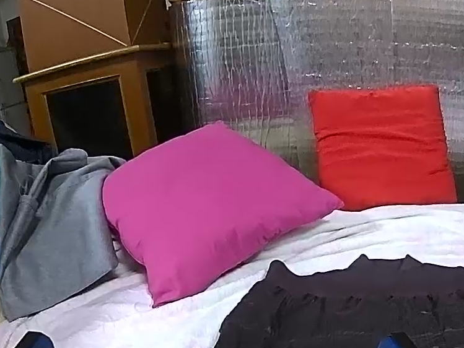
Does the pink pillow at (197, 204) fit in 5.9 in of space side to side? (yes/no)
no
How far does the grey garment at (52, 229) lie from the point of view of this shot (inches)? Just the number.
29.8
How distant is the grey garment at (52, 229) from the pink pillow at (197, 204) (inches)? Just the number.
12.7
